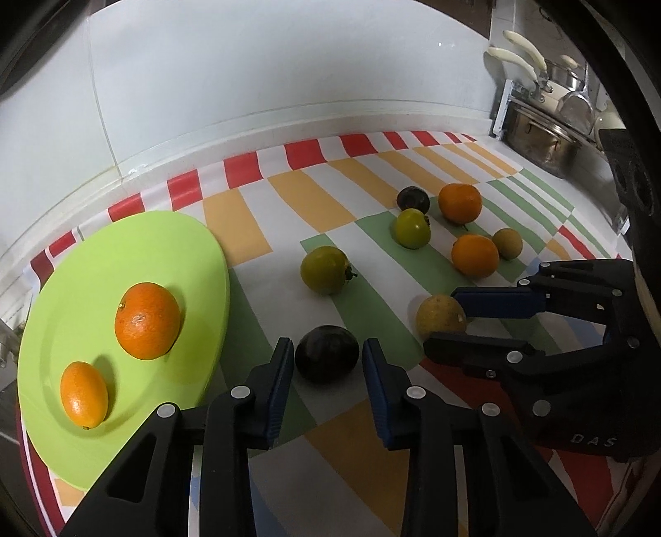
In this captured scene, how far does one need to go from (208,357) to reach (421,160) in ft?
1.030

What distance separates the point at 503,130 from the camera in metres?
0.419

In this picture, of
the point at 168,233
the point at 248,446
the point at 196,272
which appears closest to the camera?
the point at 248,446

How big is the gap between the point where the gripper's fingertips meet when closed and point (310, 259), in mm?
48

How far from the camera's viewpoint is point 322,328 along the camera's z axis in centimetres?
11.2

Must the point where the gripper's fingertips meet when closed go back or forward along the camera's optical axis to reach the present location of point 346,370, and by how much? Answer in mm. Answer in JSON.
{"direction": "back", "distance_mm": 22}

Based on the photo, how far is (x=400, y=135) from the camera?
0.314 m

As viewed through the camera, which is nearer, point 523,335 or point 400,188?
point 523,335

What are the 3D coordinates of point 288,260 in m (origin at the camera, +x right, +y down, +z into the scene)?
(-0.026, -0.014, 0.168)

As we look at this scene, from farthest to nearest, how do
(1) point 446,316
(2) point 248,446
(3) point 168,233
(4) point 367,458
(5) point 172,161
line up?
(5) point 172,161 > (3) point 168,233 > (1) point 446,316 > (4) point 367,458 > (2) point 248,446

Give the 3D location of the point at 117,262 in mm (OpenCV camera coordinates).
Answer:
(-173, -15, 155)

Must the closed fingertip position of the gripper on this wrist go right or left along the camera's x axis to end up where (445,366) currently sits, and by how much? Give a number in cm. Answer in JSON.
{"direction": "right", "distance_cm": 6.3}

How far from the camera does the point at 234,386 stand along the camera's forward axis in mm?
113

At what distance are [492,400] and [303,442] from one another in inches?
3.96

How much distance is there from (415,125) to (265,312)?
366 mm

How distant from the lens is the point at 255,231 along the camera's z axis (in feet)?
0.611

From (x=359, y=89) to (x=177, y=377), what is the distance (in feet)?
1.167

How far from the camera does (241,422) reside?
0.066 metres

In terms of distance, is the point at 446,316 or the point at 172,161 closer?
the point at 446,316

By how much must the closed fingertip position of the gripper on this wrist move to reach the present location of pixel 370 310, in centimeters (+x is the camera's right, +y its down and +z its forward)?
(2.5, -1.8, 1.3)

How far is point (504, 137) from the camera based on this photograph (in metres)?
0.430

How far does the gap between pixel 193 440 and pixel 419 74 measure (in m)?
0.464

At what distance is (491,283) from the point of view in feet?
0.521

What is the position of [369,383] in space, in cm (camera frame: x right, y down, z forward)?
(1.7, 4.2, 9.7)

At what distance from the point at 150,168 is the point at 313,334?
233mm

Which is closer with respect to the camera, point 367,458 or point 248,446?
point 248,446

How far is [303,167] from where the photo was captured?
25.9 cm
